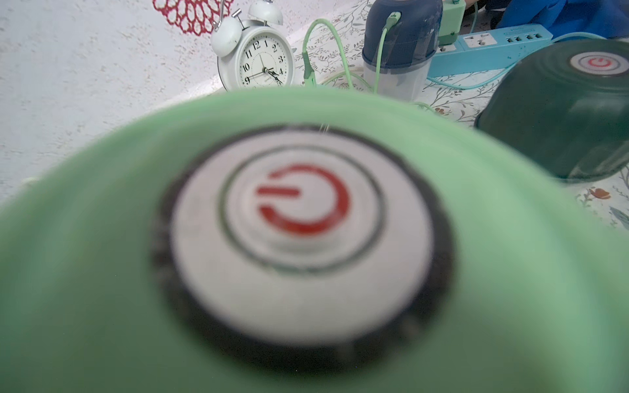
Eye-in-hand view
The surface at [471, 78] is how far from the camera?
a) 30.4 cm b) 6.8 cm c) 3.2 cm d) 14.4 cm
a)
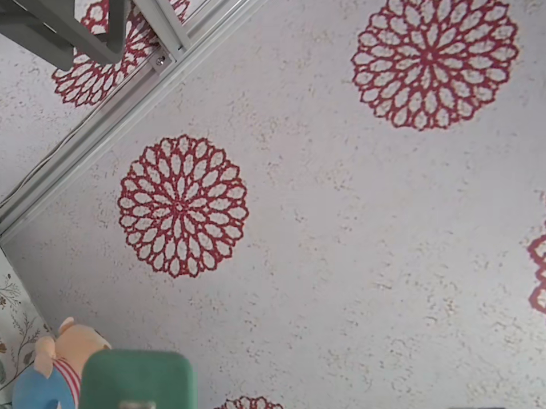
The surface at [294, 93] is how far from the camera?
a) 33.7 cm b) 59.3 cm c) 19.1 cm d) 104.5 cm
b)
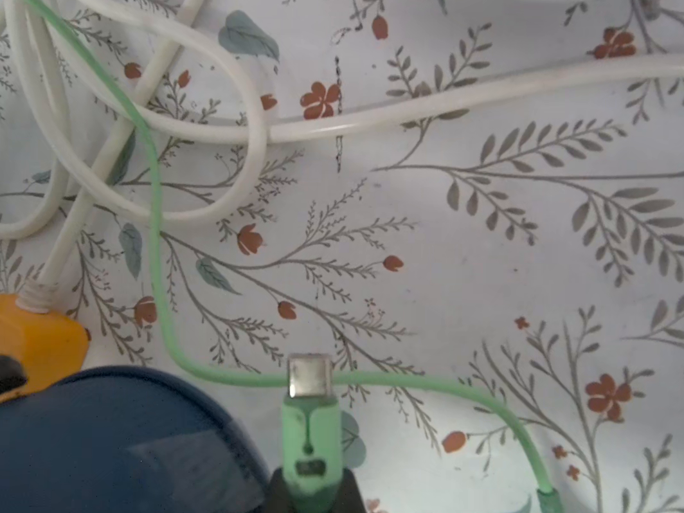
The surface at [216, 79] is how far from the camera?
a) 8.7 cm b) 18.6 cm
b)
